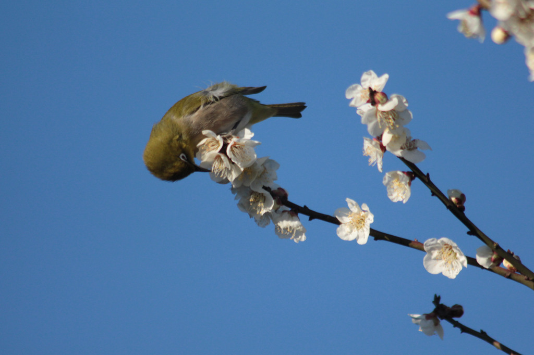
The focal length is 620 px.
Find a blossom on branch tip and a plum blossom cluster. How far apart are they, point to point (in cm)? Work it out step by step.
Blossom on branch tip: pixel (386, 115), depth ≈ 34.6 cm
Plum blossom cluster: pixel (386, 130), depth ≈ 34.7 cm
Gap in the image plane ≈ 0.8 cm
Depth gap = 34.7 - 34.6 = 0.1 cm
Straight-line distance = √(gap in the image plane² + depth gap²) = √(0.8² + 0.1²) = 0.8 cm
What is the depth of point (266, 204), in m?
0.40
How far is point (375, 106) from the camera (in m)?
0.34
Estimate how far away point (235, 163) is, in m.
0.40
